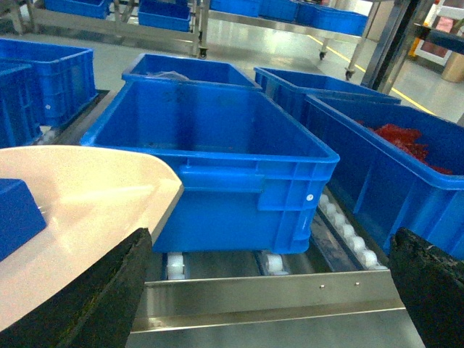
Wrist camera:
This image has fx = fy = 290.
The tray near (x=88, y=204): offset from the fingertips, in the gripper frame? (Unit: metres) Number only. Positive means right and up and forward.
(-0.153, -0.086, 0.147)
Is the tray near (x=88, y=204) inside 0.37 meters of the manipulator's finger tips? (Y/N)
Y.
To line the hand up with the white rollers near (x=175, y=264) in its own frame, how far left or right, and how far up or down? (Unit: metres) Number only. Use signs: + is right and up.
(-0.099, -0.232)
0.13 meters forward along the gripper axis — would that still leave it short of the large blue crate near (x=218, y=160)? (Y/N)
Y.
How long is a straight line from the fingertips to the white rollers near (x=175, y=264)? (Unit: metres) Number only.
0.328
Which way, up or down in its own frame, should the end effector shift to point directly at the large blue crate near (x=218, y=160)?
down
